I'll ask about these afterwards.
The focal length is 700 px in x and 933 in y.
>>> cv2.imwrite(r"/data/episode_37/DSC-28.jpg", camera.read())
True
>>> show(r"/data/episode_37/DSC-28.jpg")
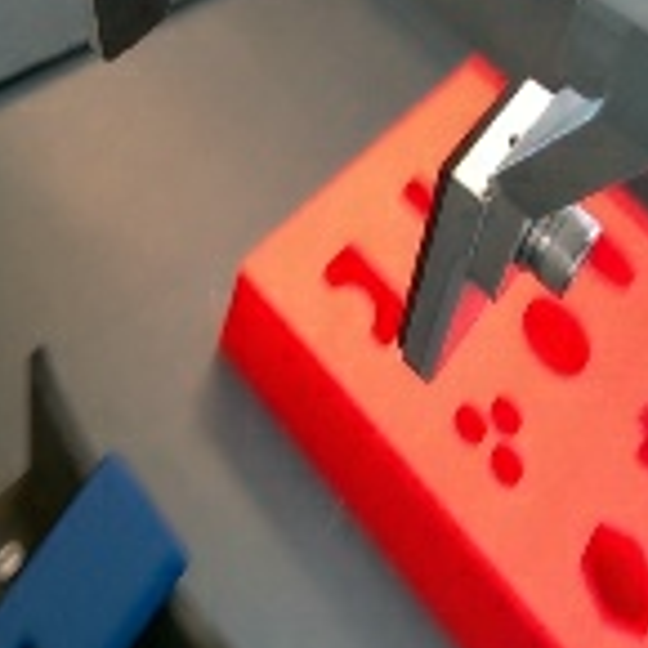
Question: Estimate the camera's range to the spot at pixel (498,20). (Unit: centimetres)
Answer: 54.4 cm

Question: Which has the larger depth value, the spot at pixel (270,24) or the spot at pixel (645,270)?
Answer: The spot at pixel (270,24)

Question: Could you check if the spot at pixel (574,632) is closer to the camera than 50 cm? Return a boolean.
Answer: True

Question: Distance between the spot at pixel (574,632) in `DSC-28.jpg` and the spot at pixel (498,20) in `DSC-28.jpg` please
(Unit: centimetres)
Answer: 36.5 cm

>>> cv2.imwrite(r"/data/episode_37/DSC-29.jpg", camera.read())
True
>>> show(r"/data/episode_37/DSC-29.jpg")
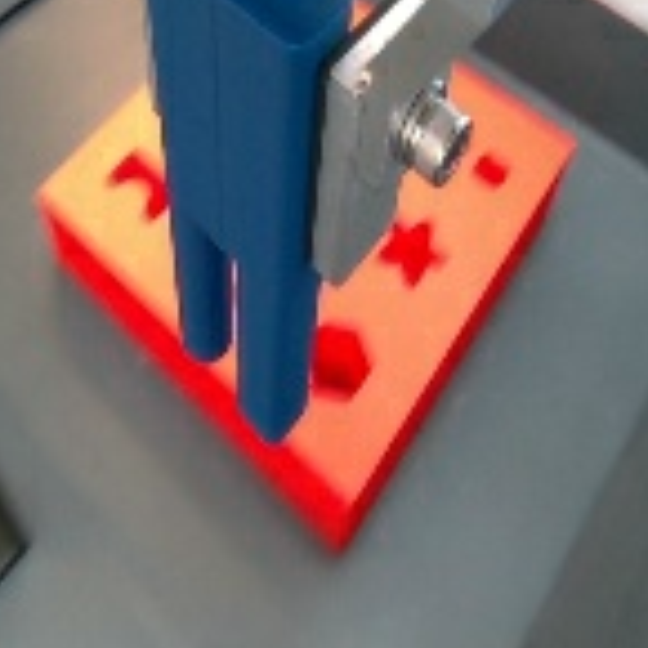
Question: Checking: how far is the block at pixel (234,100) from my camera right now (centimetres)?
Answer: 11.6 cm

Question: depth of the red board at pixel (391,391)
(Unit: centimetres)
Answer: 35.7 cm

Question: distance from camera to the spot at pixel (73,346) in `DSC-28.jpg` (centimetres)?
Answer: 33.0 cm

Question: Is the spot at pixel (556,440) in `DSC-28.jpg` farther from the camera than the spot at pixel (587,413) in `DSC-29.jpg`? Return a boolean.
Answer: False

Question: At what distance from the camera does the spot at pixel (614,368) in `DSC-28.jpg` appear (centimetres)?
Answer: 37.5 cm

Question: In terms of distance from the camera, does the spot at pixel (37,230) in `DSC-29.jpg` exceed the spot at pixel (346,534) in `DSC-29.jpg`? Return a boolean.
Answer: True

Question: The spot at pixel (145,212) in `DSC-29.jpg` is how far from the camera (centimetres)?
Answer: 39.3 cm

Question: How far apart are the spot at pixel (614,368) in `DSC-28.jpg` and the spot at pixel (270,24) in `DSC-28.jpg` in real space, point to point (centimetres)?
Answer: 28.6 cm

